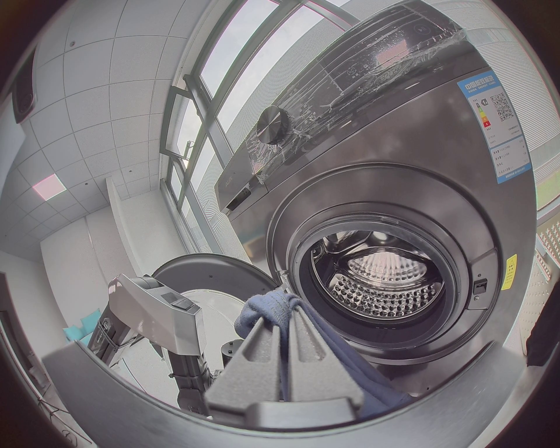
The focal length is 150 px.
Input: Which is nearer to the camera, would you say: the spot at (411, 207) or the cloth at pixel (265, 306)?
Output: The cloth at pixel (265, 306) sits closer.
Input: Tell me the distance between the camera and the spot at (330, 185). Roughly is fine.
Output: Close to 20 cm.
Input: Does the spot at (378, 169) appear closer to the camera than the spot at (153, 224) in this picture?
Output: Yep.
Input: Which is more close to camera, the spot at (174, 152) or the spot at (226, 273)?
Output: The spot at (226, 273) is closer to the camera.
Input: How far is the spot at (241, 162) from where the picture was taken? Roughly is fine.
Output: About 29 cm from the camera.
